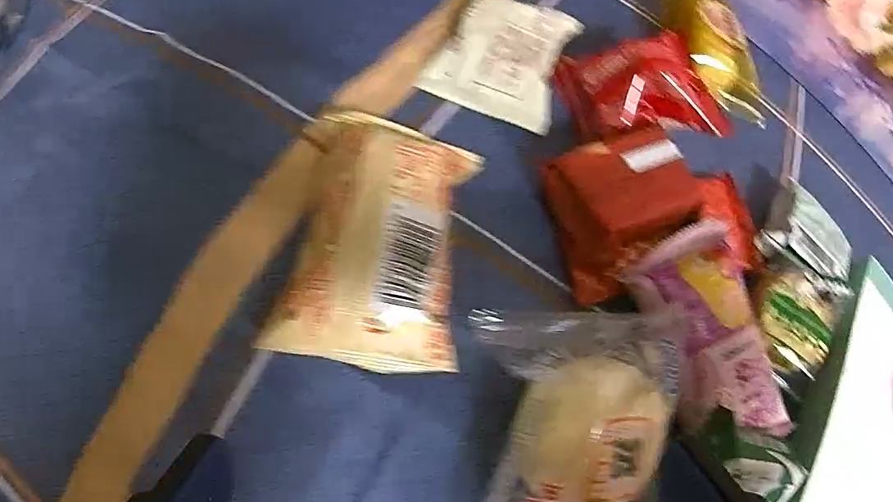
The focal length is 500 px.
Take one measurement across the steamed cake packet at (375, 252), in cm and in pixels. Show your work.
Actual span ≈ 9.1 cm
Edge pixels: (354, 364), (400, 126)
Apparent span = sqrt((400 - 354)^2 + (364 - 126)^2) = 242 px
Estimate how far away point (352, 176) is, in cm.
17.6
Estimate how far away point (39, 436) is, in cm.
15.3
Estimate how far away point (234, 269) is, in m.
0.192
